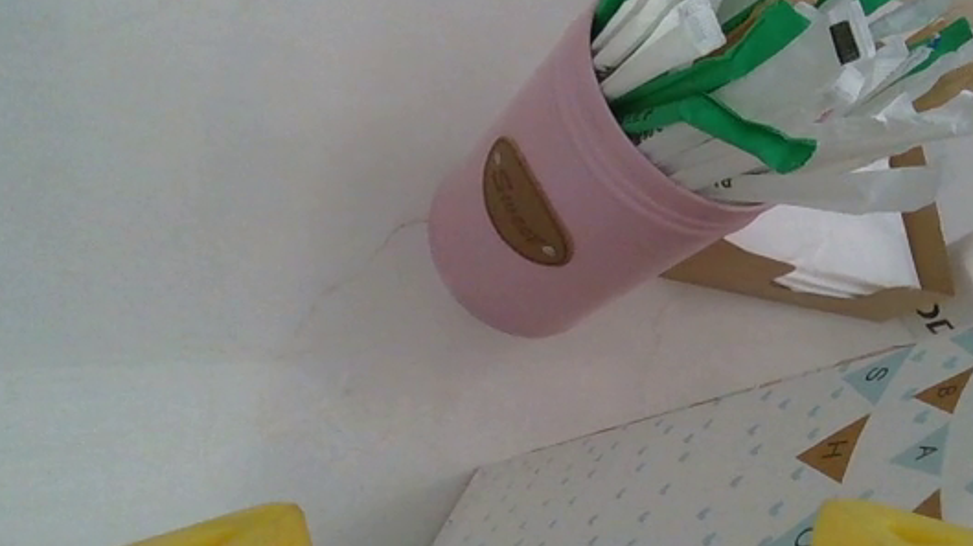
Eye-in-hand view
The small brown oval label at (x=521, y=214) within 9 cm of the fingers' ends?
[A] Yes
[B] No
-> B
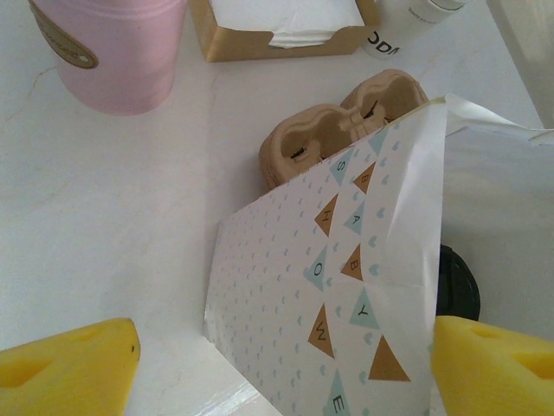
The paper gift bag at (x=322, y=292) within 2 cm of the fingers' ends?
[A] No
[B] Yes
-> A
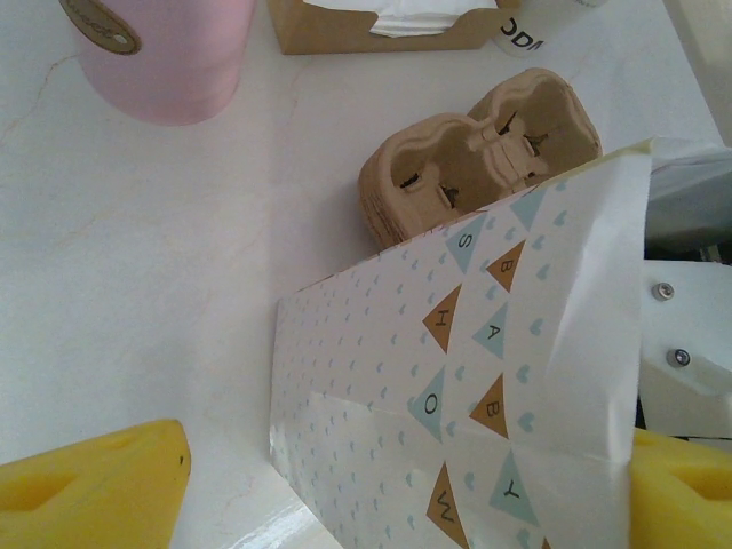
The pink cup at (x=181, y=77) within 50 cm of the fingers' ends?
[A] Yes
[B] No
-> A
